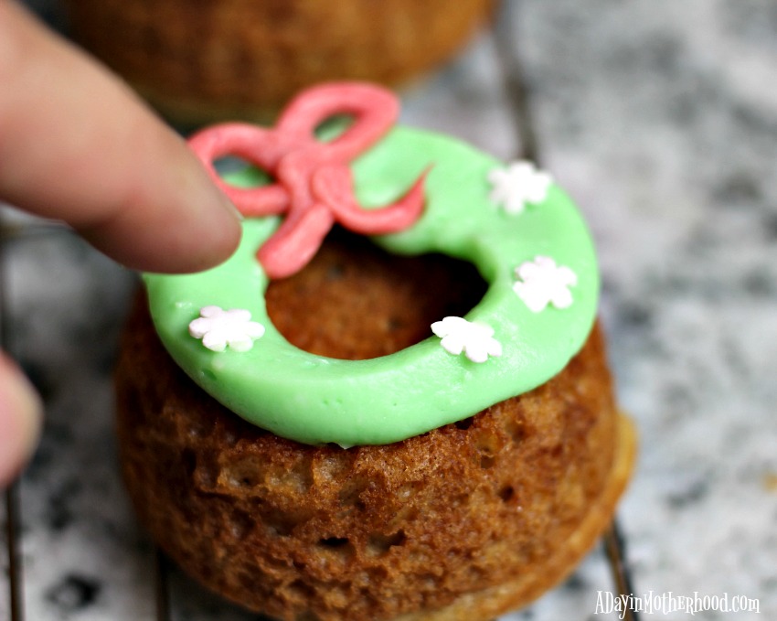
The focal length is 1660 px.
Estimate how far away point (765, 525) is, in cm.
23.0
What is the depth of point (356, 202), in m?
0.217
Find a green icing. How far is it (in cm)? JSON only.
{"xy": [423, 365], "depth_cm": 19.5}
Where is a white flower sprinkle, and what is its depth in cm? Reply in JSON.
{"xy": [226, 328], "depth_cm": 19.8}
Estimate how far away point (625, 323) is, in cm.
25.6
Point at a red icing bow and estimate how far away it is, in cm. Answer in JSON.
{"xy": [310, 172], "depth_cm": 21.8}
